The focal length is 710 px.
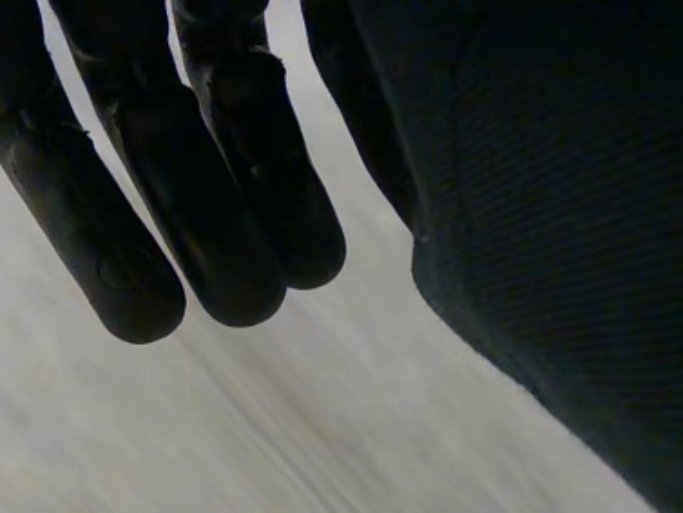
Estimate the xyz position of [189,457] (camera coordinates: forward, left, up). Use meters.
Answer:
(0.502, 0.111, -0.146)

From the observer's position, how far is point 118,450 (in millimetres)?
488

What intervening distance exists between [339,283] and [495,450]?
189mm

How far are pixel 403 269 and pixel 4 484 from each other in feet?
1.14

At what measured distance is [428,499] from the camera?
545 mm

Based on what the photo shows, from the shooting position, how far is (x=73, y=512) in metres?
0.47

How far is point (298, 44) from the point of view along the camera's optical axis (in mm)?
642

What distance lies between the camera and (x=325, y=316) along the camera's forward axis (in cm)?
57.7

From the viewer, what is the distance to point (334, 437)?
541 millimetres

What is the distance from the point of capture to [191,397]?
51.9 cm

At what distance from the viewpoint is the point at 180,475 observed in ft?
1.63

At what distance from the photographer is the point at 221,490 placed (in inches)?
19.72

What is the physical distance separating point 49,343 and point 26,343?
1.6 centimetres

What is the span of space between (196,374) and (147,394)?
3.9 cm

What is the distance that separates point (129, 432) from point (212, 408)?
0.06m

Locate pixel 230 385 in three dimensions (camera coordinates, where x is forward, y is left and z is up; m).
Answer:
(0.532, 0.084, -0.098)

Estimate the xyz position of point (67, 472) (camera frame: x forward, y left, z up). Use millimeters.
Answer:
(473, 189, -149)

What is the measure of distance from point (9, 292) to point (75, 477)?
0.463ft
